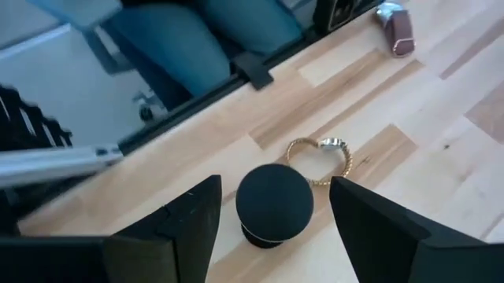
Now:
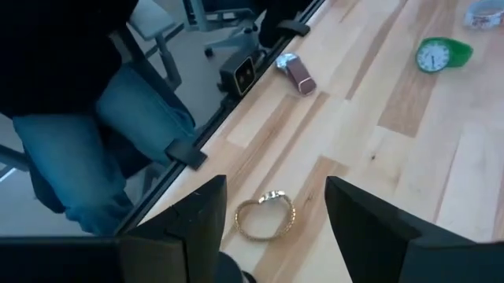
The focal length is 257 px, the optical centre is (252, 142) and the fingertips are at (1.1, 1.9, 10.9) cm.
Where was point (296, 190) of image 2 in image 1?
[356, 147]
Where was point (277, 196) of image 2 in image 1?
[338, 145]
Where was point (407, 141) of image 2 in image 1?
[491, 144]
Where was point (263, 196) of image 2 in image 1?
[324, 140]
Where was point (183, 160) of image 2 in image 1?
[248, 75]
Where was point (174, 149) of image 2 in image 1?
[241, 60]
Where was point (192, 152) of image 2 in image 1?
[259, 70]
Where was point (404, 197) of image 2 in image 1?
[466, 197]
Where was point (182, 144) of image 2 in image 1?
[250, 58]
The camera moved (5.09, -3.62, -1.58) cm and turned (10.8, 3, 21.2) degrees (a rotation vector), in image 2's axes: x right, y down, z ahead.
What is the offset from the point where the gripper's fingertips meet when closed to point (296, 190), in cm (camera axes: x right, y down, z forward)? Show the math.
Same point in image 1: (356, 147)
Lens distortion: small
With the camera's turn undone = (356, 147) rotated by (-10.8, -3, -21.2) degrees = (345, 159)
Disparity in x = 345 − 296 = 49 px
Pixels from centre = 345 − 252 = 93 px
Depth = (focal length × move right − pixels from centre × move ahead) ÷ disparity = (257 × 5.09 − 93 × (-1.58)) ÷ 49 = (1308.13 − (-146.94)) ÷ 49 = 1455.07 ÷ 49 = 29.7 cm
Right of the camera = (x − centre x) × depth ÷ focal length = (296 − 252) × 29.7 ÷ 257 = 5.1 cm
Down from the camera = (y − centre y) × depth ÷ focal length = (190 − 142) × 29.7 ÷ 257 = 5.5 cm
Offset = (right, down, depth) − fingertips = (5.1, 5.5, 29.7) − (1.1, 1.9, 10.9) = (4.0, 3.6, 18.8) cm
Between the fingers? no
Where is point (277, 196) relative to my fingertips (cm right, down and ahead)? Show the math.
Same point in image 1: (338, 145)
Lens distortion: small
With the camera's turn undone = (338, 145) rotated by (-10.8, -3, -21.2) degrees = (328, 164)
Disparity in x = 328 − 277 = 51 px
Pixels from centre = 328 − 252 = 76 px
Depth = (focal length × move right − pixels from centre × move ahead) ÷ disparity = (257 × 5.09 − 76 × (-1.58)) ÷ 51 = (1308.13 − (-120.08)) ÷ 51 = 1428.21 ÷ 51 = 28.0 cm
Right of the camera = (x − centre x) × depth ÷ focal length = (277 − 252) × 28.0 ÷ 257 = 2.7 cm
Down from the camera = (y − centre y) × depth ÷ focal length = (196 − 142) × 28.0 ÷ 257 = 5.9 cm
Offset = (right, down, depth) − fingertips = (2.7, 5.9, 28.0) − (1.1, 1.9, 10.9) = (1.6, 4.0, 17.1) cm
Between the fingers? no
